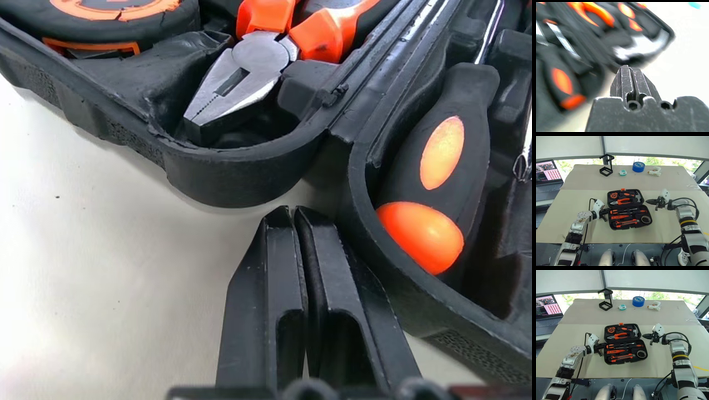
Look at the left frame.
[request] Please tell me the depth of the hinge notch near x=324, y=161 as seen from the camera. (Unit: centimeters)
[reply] 9.3 cm
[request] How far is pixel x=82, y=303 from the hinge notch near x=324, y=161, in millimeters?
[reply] 74 mm
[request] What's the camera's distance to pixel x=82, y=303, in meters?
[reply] 0.084 m
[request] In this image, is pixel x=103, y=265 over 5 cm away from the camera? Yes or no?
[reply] yes
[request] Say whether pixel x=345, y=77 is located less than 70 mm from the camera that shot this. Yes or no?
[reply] no
